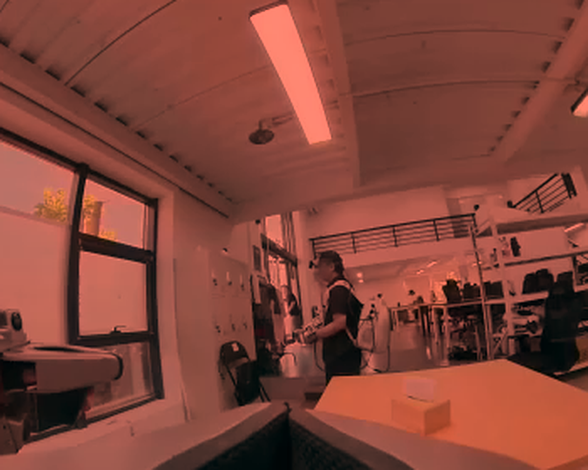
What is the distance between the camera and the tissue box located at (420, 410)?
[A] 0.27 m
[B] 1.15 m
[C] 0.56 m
C
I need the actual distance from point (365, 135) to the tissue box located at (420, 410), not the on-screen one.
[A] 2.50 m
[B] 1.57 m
A
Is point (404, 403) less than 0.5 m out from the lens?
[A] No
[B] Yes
A
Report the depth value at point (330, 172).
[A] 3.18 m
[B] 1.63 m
A
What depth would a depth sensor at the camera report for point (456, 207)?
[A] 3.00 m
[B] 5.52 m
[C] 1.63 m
B
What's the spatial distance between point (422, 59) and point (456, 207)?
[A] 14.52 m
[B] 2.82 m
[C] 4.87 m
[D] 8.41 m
C
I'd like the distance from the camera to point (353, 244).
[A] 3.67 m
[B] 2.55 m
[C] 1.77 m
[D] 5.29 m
D
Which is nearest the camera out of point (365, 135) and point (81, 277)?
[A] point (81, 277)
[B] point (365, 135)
A
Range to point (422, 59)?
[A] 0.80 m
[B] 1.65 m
B
